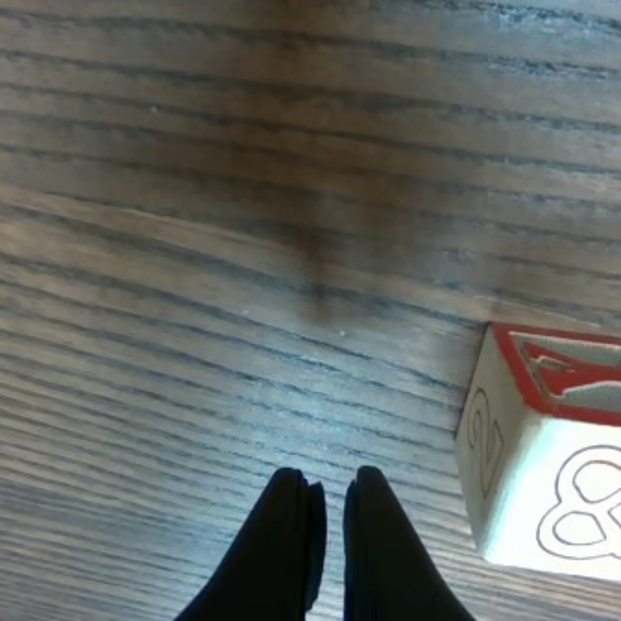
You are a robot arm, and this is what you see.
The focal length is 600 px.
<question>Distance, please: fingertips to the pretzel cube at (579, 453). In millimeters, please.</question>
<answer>42 millimeters</answer>
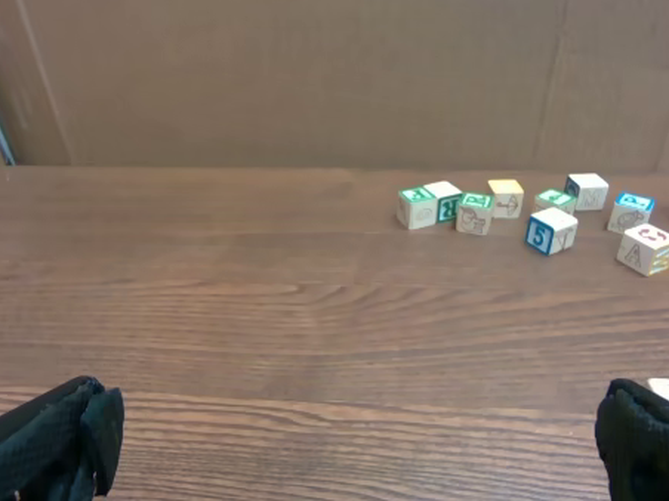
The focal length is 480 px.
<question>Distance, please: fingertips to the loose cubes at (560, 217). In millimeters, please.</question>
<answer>387 millimeters</answer>
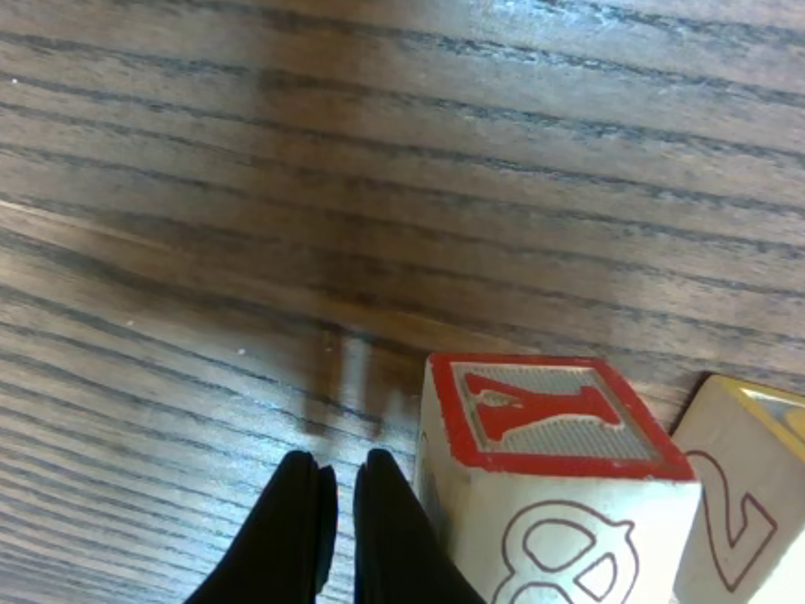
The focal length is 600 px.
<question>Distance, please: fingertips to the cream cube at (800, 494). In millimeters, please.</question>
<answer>65 millimeters</answer>
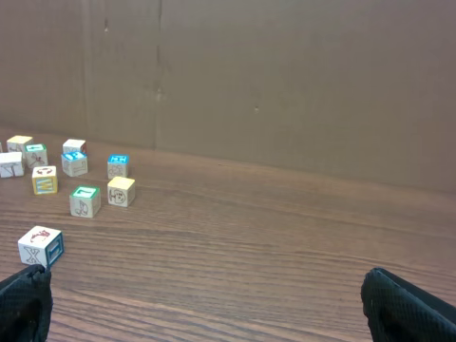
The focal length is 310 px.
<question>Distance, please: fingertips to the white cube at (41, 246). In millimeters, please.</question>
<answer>285 millimeters</answer>
